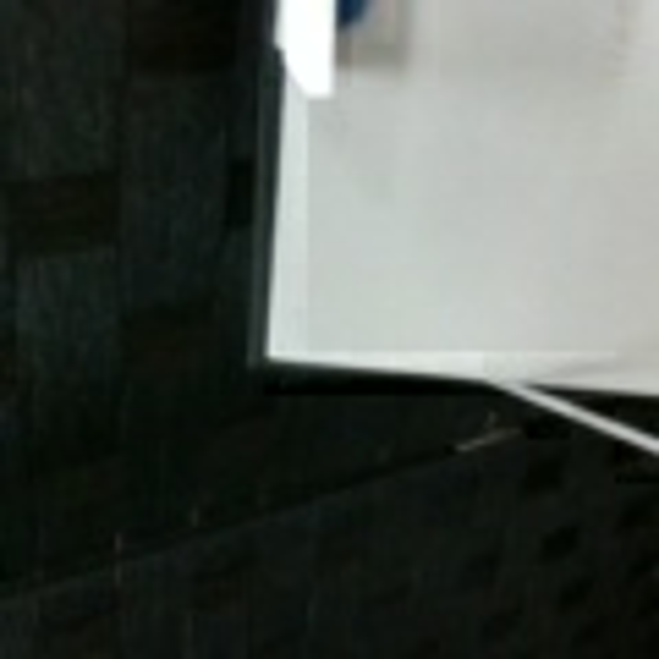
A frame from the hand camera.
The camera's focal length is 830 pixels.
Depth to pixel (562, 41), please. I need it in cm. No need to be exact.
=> 22 cm or so.
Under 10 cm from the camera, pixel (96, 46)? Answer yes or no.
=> no
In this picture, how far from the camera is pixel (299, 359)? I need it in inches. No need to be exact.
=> About 11 in from the camera.
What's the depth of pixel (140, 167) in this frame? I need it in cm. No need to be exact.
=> It's about 28 cm away.
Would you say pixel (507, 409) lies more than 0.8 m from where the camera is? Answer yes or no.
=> no
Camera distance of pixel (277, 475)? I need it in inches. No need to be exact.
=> Approximately 16 in.
